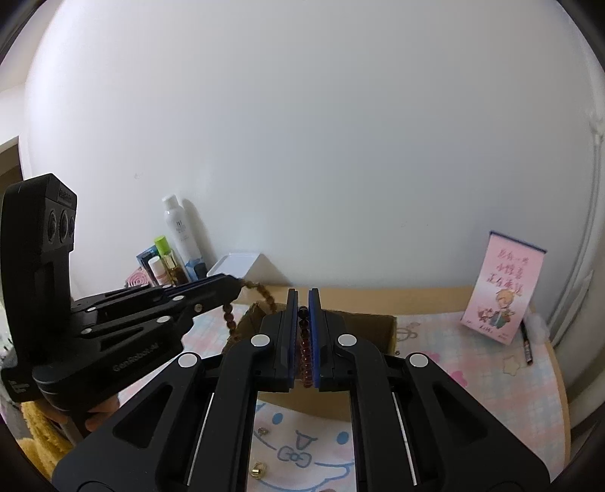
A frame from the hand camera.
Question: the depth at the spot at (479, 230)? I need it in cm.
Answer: About 33.3 centimetres

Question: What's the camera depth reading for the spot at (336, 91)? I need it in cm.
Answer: About 30.9 centimetres

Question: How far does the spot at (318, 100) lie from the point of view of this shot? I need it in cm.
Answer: About 32.4 centimetres

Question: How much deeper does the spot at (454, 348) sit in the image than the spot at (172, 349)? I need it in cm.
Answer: About 18.0 centimetres

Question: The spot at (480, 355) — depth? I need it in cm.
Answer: About 24.1 centimetres

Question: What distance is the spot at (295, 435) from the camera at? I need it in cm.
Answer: About 21.4 centimetres

